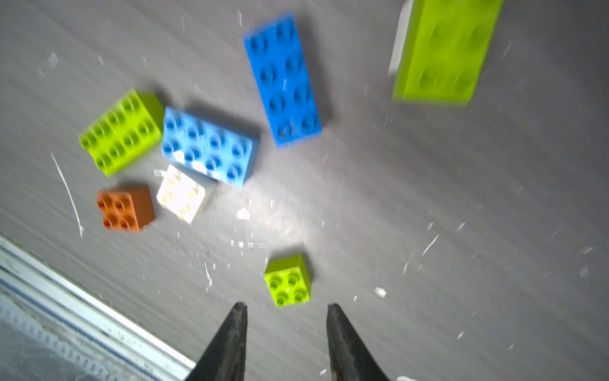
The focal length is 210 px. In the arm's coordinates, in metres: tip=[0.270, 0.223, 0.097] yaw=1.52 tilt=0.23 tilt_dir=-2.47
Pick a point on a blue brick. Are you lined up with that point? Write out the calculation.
Blue brick: pixel (273, 48)
Spot straight below the gripper: (320, 226)
Offset right in the image ≈ -0.029 m
Offset up in the image ≈ 0.114 m
Image right, in the arm's axes = (cos(yaw), sin(yaw)) = (cos(1.52), sin(1.52)) = (0.051, 0.999)
Image up, in the arm's axes = (-sin(yaw), cos(yaw)) = (-0.999, 0.051)
Move = offset right × image right + offset up × image up = -0.029 × (0.051, 0.999) + 0.114 × (-0.999, 0.051) = (-0.115, -0.023) m
New position = tip + move = (0.270, 0.223) + (-0.115, -0.023) = (0.155, 0.200) m
Distance to move = √((-0.115)² + (-0.023)²) = 0.117 m
Lined up (within 0.02 m)? 0.117 ≥ 0.02, so no
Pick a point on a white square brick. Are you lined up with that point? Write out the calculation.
White square brick: pixel (182, 195)
Spot straight below the gripper: (320, 226)
Offset right in the image ≈ -0.104 m
Offset up in the image ≈ 0.026 m
Image right, in the arm's axes = (cos(yaw), sin(yaw)) = (cos(1.52), sin(1.52)) = (0.051, 0.999)
Image up, in the arm's axes = (-sin(yaw), cos(yaw)) = (-0.999, 0.051)
Move = offset right × image right + offset up × image up = -0.104 × (0.051, 0.999) + 0.026 × (-0.999, 0.051) = (-0.031, -0.103) m
New position = tip + move = (0.270, 0.223) + (-0.031, -0.103) = (0.239, 0.120) m
Distance to move = √((-0.031)² + (-0.103)²) = 0.108 m
Lined up (within 0.02 m)? 0.108 ≥ 0.02, so no
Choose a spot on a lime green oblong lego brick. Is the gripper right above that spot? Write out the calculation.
Lime green oblong lego brick: pixel (125, 131)
Spot straight below the gripper: (320, 226)
Offset right in the image ≈ -0.141 m
Offset up in the image ≈ 0.070 m
Image right, in the arm's axes = (cos(yaw), sin(yaw)) = (cos(1.52), sin(1.52)) = (0.051, 0.999)
Image up, in the arm's axes = (-sin(yaw), cos(yaw)) = (-0.999, 0.051)
Move = offset right × image right + offset up × image up = -0.141 × (0.051, 0.999) + 0.070 × (-0.999, 0.051) = (-0.077, -0.137) m
New position = tip + move = (0.270, 0.223) + (-0.077, -0.137) = (0.193, 0.086) m
Distance to move = √((-0.077)² + (-0.137)²) = 0.157 m
Lined up (within 0.02 m)? 0.157 ≥ 0.02, so no
